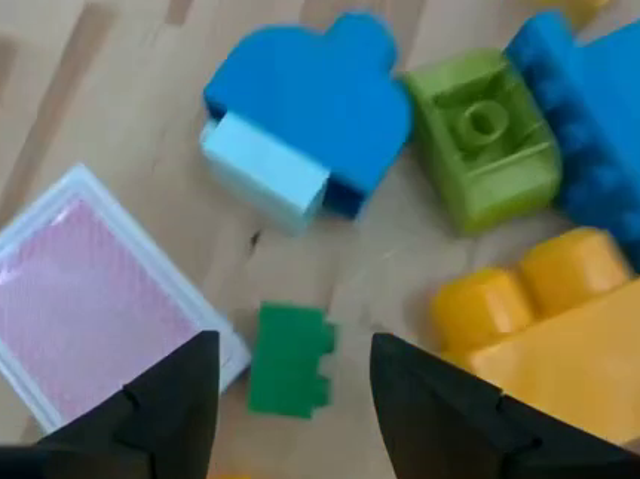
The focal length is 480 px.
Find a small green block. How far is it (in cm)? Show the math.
Position in the image: (490, 154)
Edges: (455, 59), (512, 216)
Size in the image = sqrt((512 - 455)^2 + (216 - 59)^2) = 167 px
True size ≈ 5.7 cm
Distance = focal length * true size / size in the image = 480 * 5.7 / 167 = 16.4 cm
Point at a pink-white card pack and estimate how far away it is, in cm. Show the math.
Position in the image: (74, 301)
Edges: (18, 393), (168, 260)
Size in the image = sqrt((168 - 18)^2 + (393 - 260)^2) = 200 px
True size ≈ 6.4 cm
Distance = focal length * true size / size in the image = 480 * 6.4 / 200 = 15.4 cm
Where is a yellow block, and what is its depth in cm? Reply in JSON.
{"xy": [612, 364], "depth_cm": 13.3}
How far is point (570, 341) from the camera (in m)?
0.135
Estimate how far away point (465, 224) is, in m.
0.162
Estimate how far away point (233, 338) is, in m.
0.153
